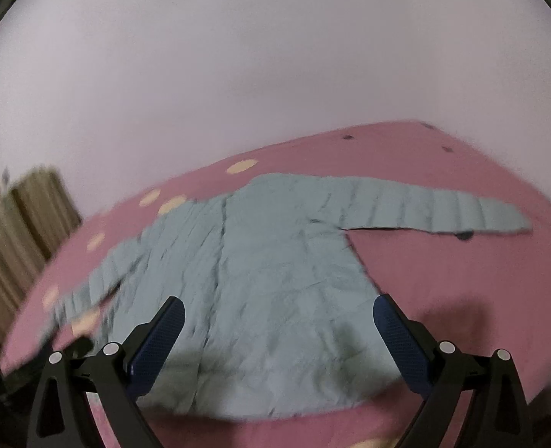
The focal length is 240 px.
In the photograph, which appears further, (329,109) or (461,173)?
(329,109)

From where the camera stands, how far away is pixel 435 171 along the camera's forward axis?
1.502ft

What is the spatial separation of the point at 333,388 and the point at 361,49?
0.98m

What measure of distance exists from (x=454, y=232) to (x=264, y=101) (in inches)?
29.71

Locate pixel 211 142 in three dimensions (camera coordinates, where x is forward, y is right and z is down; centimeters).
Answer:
(87.2, -25.7, -32.6)

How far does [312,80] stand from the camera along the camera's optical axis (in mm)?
737

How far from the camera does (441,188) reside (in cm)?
39.9

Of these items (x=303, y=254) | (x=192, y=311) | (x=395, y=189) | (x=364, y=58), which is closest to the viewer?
(x=192, y=311)

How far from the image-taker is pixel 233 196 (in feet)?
1.81

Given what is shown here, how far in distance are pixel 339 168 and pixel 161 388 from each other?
23.21 inches

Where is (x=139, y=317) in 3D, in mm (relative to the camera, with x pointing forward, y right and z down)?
(304, -218, 145)

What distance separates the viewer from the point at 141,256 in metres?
0.45

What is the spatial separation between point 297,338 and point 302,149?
2.113ft

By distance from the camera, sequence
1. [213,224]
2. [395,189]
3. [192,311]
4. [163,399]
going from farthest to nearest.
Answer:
[213,224] > [395,189] > [192,311] > [163,399]

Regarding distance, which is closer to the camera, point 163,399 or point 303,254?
point 163,399

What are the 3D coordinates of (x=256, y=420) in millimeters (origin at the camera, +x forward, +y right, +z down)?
(176, -21, 200)

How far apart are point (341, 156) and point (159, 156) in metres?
0.74

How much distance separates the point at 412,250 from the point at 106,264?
654 millimetres

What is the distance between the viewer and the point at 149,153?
2.884 ft

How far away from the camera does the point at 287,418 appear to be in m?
0.17

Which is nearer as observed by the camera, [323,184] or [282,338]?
[282,338]

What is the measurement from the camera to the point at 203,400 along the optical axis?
0.614 ft

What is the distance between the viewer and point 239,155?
0.88m
